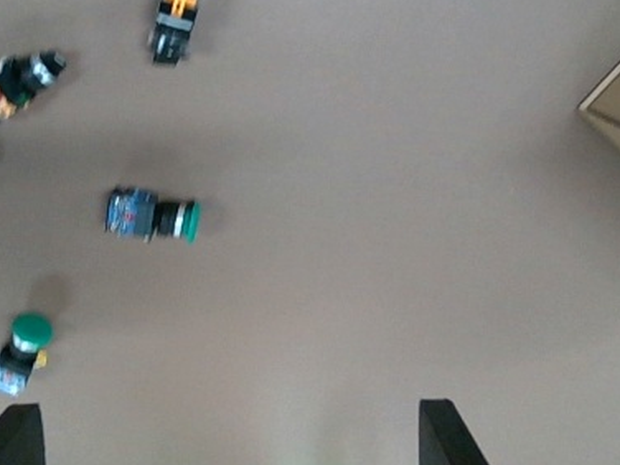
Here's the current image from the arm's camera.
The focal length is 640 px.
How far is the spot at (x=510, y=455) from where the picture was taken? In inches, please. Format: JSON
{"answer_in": 29.5}
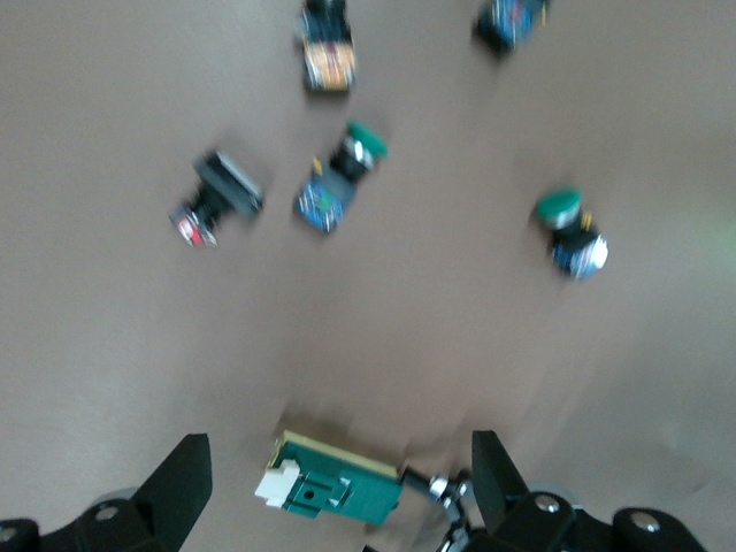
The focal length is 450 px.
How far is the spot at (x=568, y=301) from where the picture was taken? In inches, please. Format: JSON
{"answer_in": 17.1}
